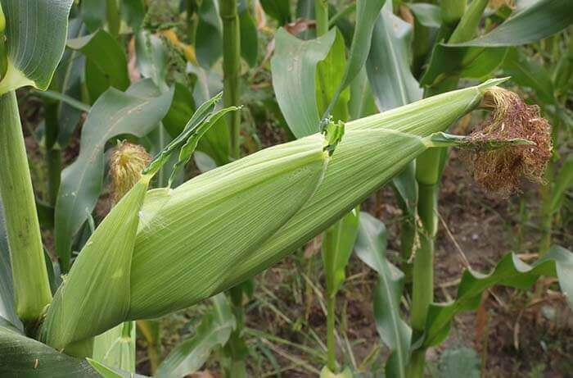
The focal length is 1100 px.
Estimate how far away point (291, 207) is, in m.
0.603
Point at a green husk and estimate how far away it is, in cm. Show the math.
Pixel: (239, 218)
Opposite edges: (42, 330), (498, 80)
Size in the image = √((498 - 42)² + (330 - 80)²) = 520 px
Actual size ≈ 28.8 cm
Distance = focal length · actual size / size in the image = 1100 · 28.8 / 520 = 60.9 cm
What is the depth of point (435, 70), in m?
0.991
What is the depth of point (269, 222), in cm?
60.5
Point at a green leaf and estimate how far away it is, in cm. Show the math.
Pixel: (91, 154)
Opposite edges: (56, 251), (145, 80)
Size in the image = √((145 - 56)² + (251 - 80)²) = 193 px
Actual size ≈ 17.9 cm
Distance = focal length · actual size / size in the image = 1100 · 17.9 / 193 = 102.0 cm
